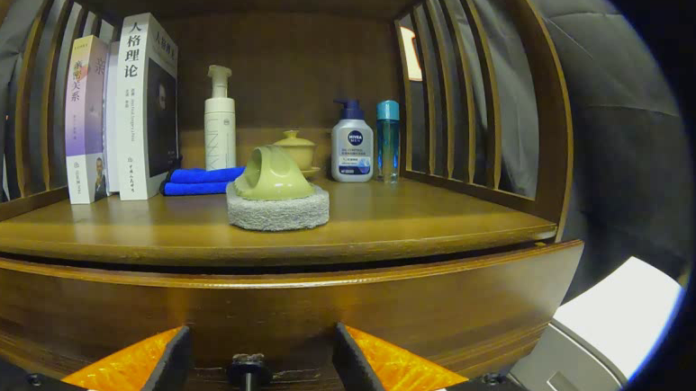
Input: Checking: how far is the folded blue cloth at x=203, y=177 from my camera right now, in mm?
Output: 309
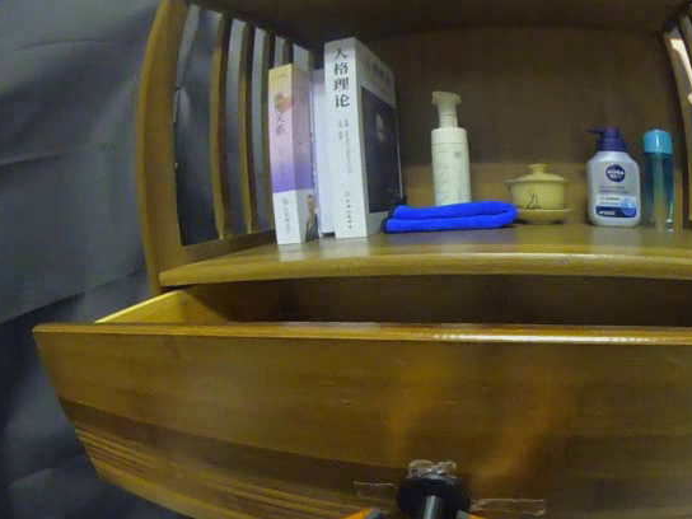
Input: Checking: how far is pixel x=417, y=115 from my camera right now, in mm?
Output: 580
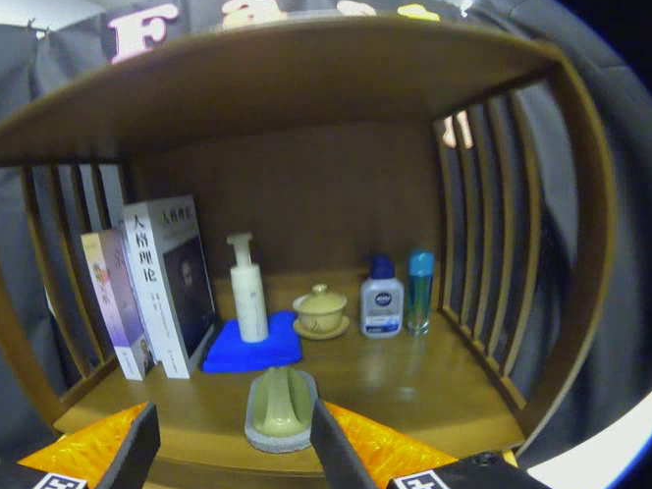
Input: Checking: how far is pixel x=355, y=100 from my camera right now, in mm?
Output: 358
